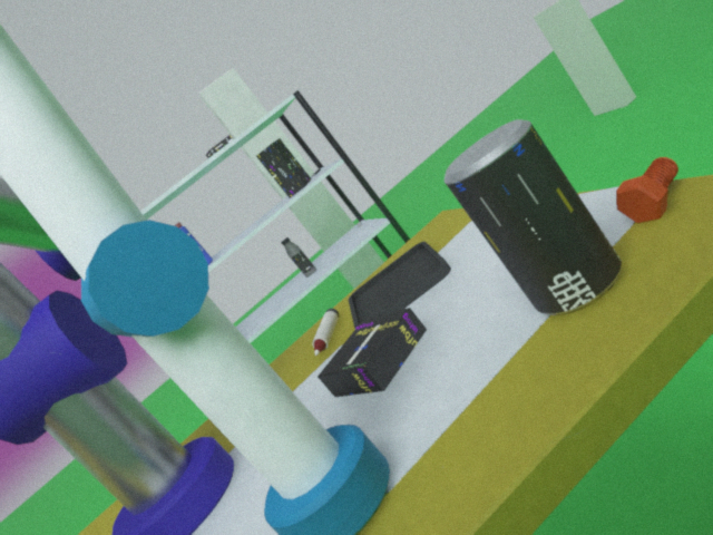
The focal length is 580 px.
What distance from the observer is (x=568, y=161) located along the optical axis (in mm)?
2683

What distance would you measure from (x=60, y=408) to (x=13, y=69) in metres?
0.29

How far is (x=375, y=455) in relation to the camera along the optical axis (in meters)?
0.36

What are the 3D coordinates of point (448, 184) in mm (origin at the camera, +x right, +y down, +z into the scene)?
(60, -54, 379)

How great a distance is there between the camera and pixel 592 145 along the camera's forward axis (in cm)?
264.9

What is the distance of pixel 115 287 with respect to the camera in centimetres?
29.6

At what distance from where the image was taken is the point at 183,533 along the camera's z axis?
482mm

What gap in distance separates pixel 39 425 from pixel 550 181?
44.0cm

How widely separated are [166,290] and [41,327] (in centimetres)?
21.6

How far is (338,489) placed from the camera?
0.33m

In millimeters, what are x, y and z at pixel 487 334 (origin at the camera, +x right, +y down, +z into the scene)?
(99, 51, 438)

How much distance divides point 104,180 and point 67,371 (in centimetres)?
21.9

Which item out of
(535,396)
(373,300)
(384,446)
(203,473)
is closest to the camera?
(535,396)

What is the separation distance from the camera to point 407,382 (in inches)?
18.08

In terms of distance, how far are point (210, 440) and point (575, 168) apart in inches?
92.67

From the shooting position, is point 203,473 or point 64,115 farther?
point 203,473

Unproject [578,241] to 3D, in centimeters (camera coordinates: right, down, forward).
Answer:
(14.1, -1.7, 36.6)

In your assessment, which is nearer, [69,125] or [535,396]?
[69,125]

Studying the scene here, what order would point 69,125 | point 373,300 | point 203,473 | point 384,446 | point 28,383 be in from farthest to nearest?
point 373,300, point 203,473, point 28,383, point 384,446, point 69,125

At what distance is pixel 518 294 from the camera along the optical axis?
1.505 feet

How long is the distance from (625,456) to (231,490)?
0.85m

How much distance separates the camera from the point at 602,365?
32.4 centimetres
